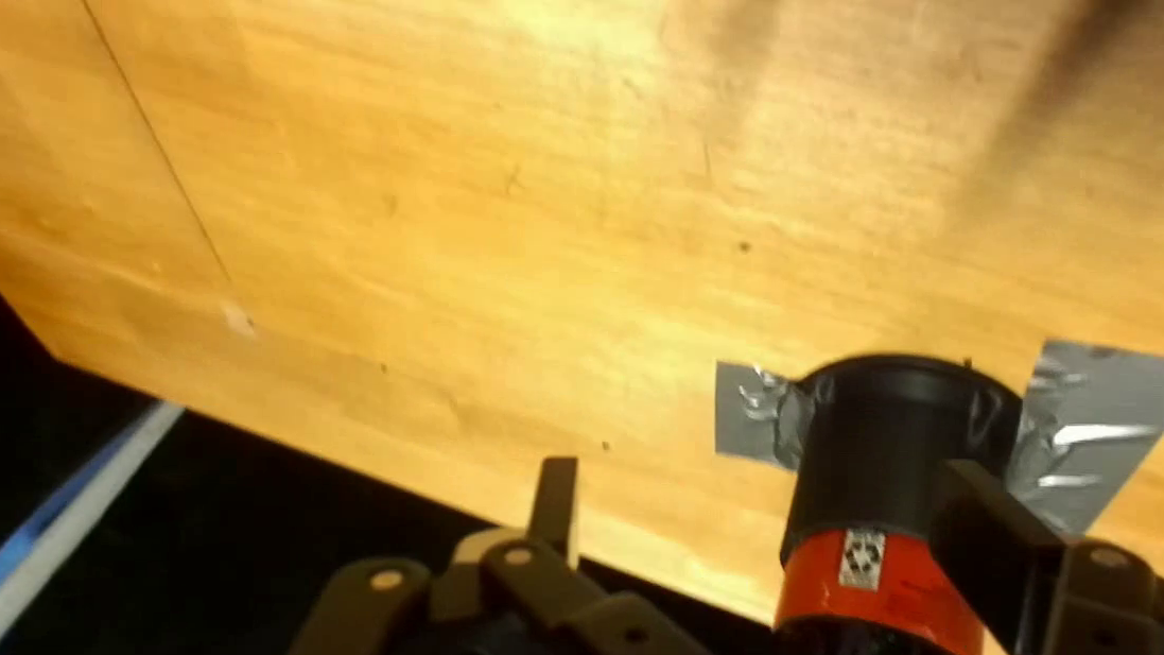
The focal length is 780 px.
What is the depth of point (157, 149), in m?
0.366
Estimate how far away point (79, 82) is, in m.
0.348
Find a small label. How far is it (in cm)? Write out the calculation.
Position in the image: (862, 555)
Endpoints: (857, 587), (867, 530)
Span in the image = √((867 − 857)² + (587 − 530)²) = 58 px
Real span ≈ 2.1 cm
Distance = focal length × real span / span in the image = 780 × 2.1 / 58 = 28.2 cm
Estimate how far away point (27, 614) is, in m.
0.734
